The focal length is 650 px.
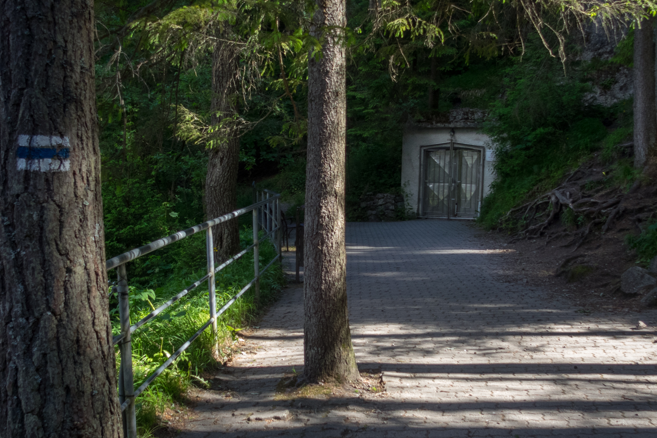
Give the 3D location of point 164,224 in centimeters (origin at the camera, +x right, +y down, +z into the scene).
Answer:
(-342, 11, 1349)

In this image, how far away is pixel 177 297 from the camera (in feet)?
15.0

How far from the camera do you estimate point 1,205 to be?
6.50 feet

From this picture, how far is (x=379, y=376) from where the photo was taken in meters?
5.57

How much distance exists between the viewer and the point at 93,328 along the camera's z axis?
2.12 metres

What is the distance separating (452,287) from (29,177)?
8.58 metres

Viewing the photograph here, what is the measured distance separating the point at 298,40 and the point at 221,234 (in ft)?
22.4

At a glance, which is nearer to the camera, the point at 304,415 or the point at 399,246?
the point at 304,415

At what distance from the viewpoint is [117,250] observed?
1354 cm

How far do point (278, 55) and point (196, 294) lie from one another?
321 centimetres

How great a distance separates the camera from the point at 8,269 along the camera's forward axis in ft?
6.53

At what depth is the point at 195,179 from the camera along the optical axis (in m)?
16.4

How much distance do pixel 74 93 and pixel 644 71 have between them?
13.4 meters

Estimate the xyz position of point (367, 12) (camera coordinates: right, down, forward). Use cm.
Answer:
(42, -230, 738)

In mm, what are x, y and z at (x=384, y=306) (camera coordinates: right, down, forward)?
(745, 1165, 8737)

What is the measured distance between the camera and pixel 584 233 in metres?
12.6

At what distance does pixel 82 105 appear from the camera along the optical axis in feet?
6.86

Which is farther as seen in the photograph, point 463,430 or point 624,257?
point 624,257

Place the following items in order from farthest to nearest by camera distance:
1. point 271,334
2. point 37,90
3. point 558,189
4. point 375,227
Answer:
point 375,227
point 558,189
point 271,334
point 37,90

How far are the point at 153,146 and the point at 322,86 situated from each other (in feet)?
22.6

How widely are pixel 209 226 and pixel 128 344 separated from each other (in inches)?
75.2

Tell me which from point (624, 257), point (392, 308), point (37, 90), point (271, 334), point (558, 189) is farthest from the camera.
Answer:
point (558, 189)
